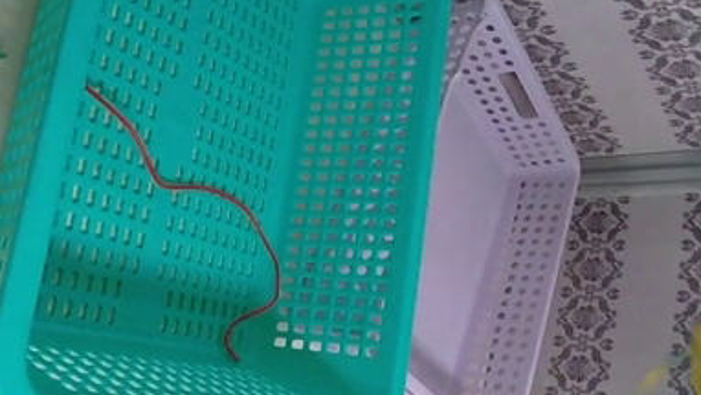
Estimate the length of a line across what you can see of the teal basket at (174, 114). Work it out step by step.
Physical size ≈ 24.8 cm
Edges: (18, 96), (432, 146)
Size in pixels = sqrt((432 - 18)^2 + (146 - 96)^2) = 417 px
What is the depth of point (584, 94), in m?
0.763
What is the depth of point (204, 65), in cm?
45.8
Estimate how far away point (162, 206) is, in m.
0.430
